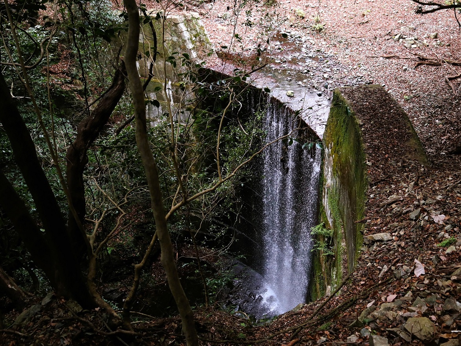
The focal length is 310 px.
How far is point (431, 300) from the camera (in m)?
2.102
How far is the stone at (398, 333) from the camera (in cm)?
195.2
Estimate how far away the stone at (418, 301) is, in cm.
213.7
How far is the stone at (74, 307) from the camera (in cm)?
239.1
